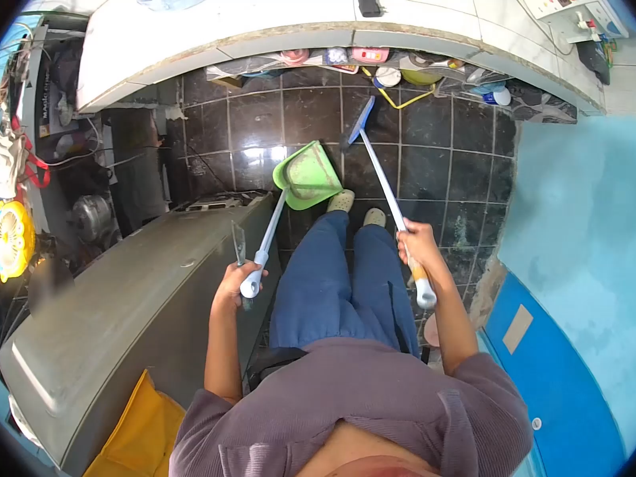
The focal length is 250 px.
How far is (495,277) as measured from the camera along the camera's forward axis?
4.538 ft

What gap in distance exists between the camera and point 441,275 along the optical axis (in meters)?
0.415

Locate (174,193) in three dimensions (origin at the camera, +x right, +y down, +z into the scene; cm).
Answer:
(-86.2, -26.6, 127.4)

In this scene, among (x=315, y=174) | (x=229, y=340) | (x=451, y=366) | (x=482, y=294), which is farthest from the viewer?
(x=482, y=294)

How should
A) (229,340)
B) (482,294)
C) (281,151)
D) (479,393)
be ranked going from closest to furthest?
(479,393) < (229,340) < (482,294) < (281,151)

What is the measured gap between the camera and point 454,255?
139.4cm

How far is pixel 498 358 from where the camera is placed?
1.242 meters

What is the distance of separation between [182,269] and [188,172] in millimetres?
966

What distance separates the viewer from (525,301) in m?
1.073

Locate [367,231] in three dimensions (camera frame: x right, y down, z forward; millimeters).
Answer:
(251, -35, 1238)

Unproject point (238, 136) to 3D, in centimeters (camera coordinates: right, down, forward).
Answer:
(-43.1, -54.5, 118.4)

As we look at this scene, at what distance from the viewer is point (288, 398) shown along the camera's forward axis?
9.25 inches

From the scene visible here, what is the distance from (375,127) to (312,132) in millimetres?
322

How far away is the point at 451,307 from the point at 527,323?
4.242ft

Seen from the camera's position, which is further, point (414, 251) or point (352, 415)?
point (414, 251)

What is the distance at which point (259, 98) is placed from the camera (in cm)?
109.5

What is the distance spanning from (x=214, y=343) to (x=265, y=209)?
0.732 meters

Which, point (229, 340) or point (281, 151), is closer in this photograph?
point (229, 340)

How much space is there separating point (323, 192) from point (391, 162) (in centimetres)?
39.7

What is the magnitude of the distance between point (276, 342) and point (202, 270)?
0.810 ft

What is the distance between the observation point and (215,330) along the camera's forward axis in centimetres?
41.4

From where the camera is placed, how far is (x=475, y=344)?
365mm

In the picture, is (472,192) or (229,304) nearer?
(229,304)
